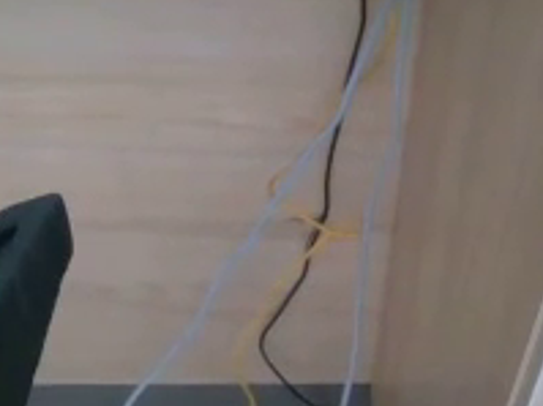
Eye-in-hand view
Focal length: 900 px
Q: Say the depth of the point at [484, 230].
a. 562 millimeters
b. 1035 millimeters
A: a. 562 millimeters
Q: I want to know how far the point at [317, 167] is from the point at [309, 197].
a. 21 millimeters
b. 46 millimeters
A: b. 46 millimeters
Q: Need to know the nearer one: the point at [309, 197] or the point at [470, 23].
a. the point at [470, 23]
b. the point at [309, 197]
A: a. the point at [470, 23]
Q: Which of the point at [296, 241] and the point at [530, 4] is the camera farther from?
a. the point at [530, 4]
b. the point at [296, 241]
A: b. the point at [296, 241]
